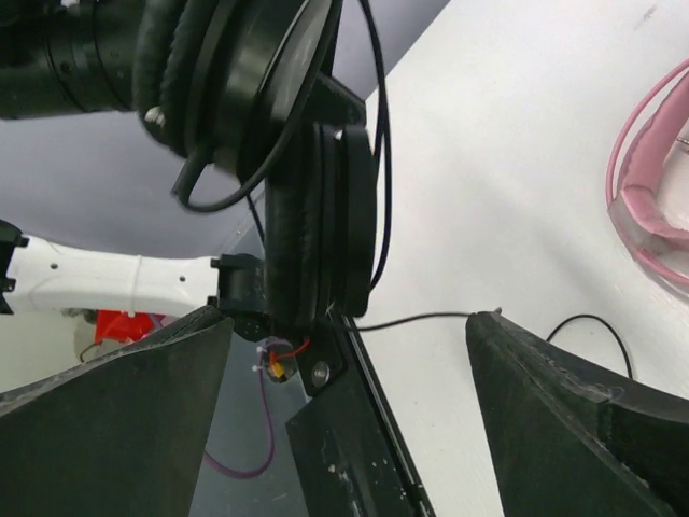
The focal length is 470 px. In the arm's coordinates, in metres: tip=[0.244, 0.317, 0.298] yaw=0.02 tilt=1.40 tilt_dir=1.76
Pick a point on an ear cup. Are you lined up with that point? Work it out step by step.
Ear cup: pixel (283, 252)
Spot straight below the gripper: (624, 409)
Error right in the picture ~ -0.004 m
Error up in the picture ~ 0.014 m
Picture right, in the arm's axes = (cos(yaw), sin(yaw)) = (cos(0.02), sin(0.02)) = (1.000, 0.020)
Picture up, in the arm's axes = (-sin(yaw), cos(yaw)) = (-0.020, 1.000)
Move = error right * picture right + error up * picture up = -0.004 * (1.000, 0.020) + 0.014 * (-0.020, 1.000) = (-0.004, 0.014) m
Goal = tip + move = (0.244, 0.317) + (-0.004, 0.014) = (0.240, 0.331) m
Length of the move = sqrt((-0.004)**2 + 0.014**2) = 0.015 m
Lined up (within 0.02 m)? 0.015 < 0.02, so yes
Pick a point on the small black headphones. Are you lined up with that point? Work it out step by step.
Small black headphones: pixel (229, 53)
Spot straight below the gripper: (624, 409)
Error right in the picture ~ 0.011 m, ignoring height (the point only appears left of the landing spot because of the viewpoint)
Error up in the picture ~ 0.058 m
Picture right, in the arm's axes = (cos(yaw), sin(yaw)) = (cos(0.02), sin(0.02)) = (1.000, 0.020)
Picture up, in the arm's axes = (-sin(yaw), cos(yaw)) = (-0.020, 1.000)
Move = error right * picture right + error up * picture up = 0.011 * (1.000, 0.020) + 0.058 * (-0.020, 1.000) = (0.010, 0.058) m
Goal = tip + move = (0.244, 0.317) + (0.010, 0.058) = (0.254, 0.375) m
Length of the move = sqrt(0.010**2 + 0.058**2) = 0.059 m
Lined up (within 0.02 m)? 0.059 >= 0.02, so no
